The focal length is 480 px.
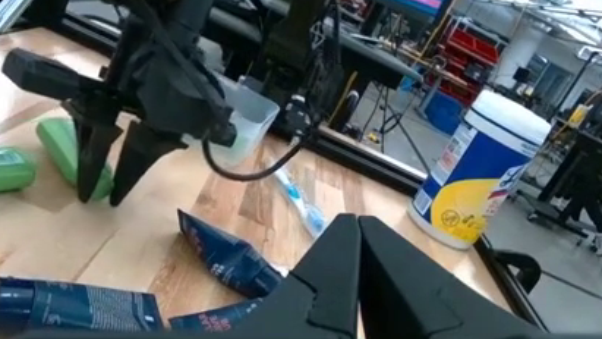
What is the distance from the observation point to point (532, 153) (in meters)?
0.618

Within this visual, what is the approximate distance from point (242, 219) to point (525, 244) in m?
3.908

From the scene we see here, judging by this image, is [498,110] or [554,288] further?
[554,288]

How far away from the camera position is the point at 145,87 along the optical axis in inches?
13.28

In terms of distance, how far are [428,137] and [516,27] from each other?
5.061ft

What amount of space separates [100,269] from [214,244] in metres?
0.089

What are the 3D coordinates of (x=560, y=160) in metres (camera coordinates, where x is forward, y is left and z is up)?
(4.697, -2.624, 0.091)

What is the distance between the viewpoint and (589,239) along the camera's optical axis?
4.540 m

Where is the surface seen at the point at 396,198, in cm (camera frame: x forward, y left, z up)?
(74.2, -15.0, -4.5)

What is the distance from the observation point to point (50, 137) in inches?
16.04

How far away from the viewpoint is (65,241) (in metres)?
0.343

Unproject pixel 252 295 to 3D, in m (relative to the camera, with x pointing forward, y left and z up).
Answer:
(0.380, 0.038, -0.100)

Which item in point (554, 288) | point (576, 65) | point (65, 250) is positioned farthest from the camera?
point (576, 65)

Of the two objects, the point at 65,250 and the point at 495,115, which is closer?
the point at 65,250

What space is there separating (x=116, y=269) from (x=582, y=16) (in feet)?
19.195

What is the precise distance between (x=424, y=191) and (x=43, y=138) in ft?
1.593

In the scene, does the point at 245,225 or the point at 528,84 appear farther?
the point at 528,84

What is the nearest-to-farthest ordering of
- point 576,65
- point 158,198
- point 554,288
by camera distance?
point 158,198 → point 554,288 → point 576,65

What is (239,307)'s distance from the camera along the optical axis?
34.2cm

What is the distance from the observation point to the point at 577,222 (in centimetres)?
456.9

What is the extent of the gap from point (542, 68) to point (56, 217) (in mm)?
5537

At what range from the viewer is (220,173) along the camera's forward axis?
509mm

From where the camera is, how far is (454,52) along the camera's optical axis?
5.273 m
